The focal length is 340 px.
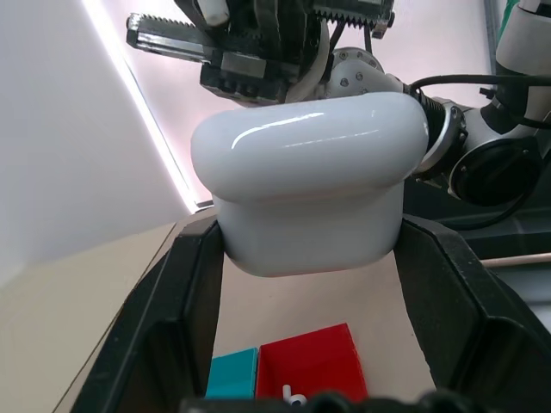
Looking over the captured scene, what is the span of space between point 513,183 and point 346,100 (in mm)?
263

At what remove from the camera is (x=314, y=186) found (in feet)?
0.239

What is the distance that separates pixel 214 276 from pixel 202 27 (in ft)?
0.298

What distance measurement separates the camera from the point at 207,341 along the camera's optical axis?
0.076 meters

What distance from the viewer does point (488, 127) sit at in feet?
0.868

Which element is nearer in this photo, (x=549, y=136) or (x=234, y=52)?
(x=234, y=52)

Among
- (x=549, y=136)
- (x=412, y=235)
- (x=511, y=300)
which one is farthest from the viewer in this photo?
(x=549, y=136)

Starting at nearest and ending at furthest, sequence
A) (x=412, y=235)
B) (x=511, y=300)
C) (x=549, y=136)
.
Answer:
(x=511, y=300) < (x=412, y=235) < (x=549, y=136)

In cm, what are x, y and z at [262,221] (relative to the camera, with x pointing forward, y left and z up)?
(8.5, 0.3, -0.3)

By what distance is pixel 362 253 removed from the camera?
92 mm

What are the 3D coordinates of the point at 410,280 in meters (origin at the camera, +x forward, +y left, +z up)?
(0.088, -0.035, -0.019)

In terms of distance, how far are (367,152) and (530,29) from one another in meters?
0.235

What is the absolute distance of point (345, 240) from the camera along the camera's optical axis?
0.295 feet

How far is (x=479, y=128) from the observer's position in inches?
10.51

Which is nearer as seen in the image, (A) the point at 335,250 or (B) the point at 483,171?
(A) the point at 335,250

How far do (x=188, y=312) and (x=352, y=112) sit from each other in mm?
52

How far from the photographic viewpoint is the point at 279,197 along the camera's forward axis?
0.075 m

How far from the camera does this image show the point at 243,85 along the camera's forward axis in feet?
0.432

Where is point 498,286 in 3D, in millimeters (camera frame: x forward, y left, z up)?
(62, -41, -15)

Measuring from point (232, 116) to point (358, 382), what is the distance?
0.728 feet

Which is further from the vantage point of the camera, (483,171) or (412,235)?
(483,171)

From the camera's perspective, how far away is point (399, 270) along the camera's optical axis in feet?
0.307
